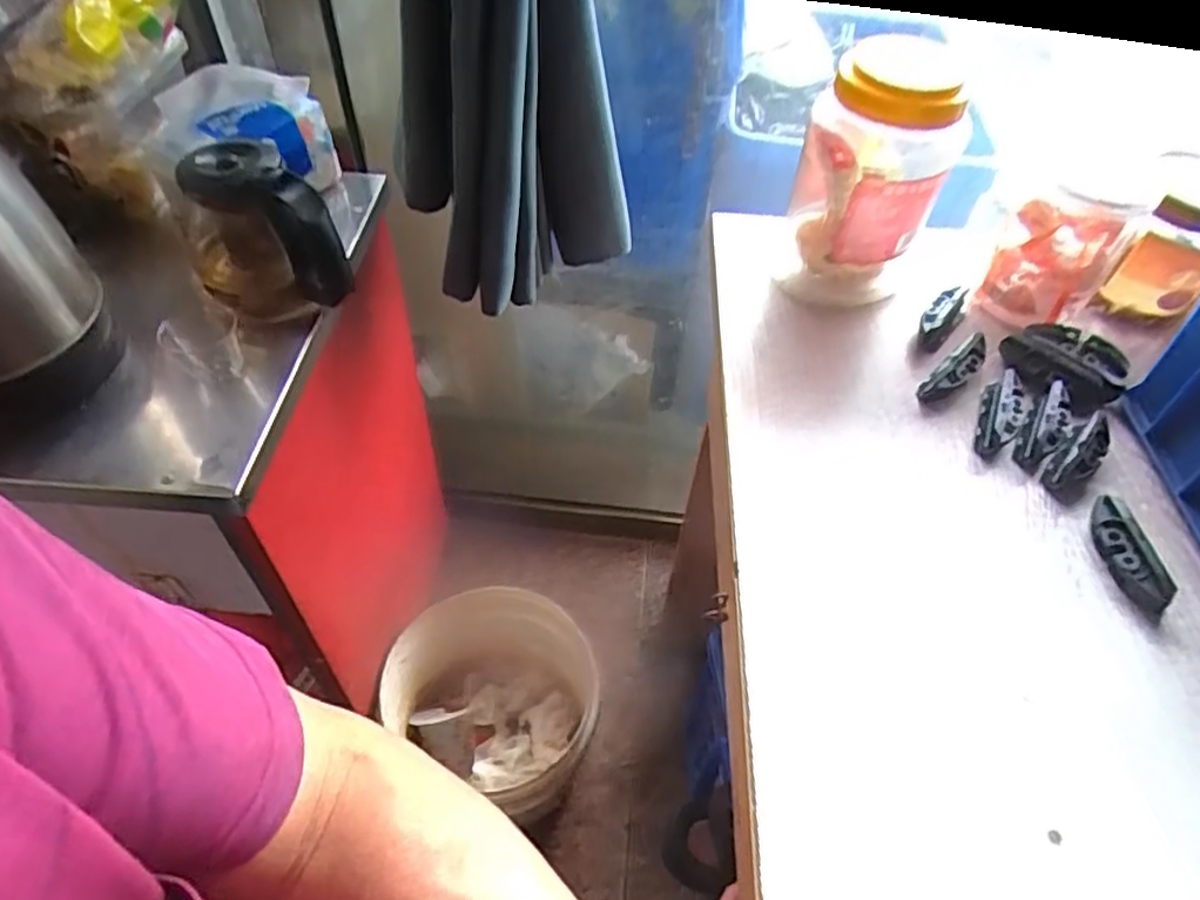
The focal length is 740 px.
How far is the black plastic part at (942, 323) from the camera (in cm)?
54.6
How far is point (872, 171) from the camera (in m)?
0.480
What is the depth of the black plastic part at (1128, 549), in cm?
42.3
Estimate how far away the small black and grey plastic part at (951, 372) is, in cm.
51.1
